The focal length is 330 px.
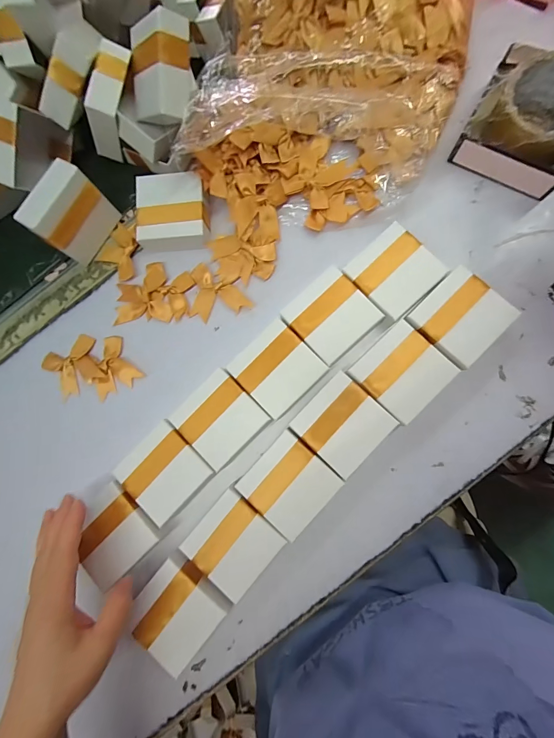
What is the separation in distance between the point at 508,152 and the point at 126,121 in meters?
0.354

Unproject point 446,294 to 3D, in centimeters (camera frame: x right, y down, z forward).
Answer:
(15.3, -6.7, 29.8)

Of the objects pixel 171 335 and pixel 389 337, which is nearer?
pixel 389 337

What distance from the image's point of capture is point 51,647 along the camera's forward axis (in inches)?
9.09

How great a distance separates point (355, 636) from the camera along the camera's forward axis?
0.263 metres

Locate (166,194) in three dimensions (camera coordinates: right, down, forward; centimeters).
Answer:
(-11.2, -17.7, 33.4)

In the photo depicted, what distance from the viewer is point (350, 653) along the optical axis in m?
0.252

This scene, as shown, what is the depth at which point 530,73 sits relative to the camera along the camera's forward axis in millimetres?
300

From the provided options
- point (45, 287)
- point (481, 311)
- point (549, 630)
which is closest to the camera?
point (549, 630)

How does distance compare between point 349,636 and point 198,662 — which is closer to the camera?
point 349,636

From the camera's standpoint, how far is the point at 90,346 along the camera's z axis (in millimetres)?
349

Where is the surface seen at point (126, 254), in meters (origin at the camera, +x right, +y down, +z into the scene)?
(-0.161, -0.122, 0.352)

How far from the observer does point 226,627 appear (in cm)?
30.9

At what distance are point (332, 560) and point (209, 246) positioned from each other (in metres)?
0.329

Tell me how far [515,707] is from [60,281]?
19.14 inches

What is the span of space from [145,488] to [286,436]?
140mm

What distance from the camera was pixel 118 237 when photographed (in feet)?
1.184

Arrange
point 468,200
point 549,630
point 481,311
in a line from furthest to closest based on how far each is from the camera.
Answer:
1. point 468,200
2. point 481,311
3. point 549,630

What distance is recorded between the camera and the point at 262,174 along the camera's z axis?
340 millimetres

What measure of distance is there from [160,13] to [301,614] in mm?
525

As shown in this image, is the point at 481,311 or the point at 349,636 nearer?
the point at 349,636

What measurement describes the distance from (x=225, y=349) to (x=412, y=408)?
0.599 feet

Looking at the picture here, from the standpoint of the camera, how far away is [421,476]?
0.309 metres
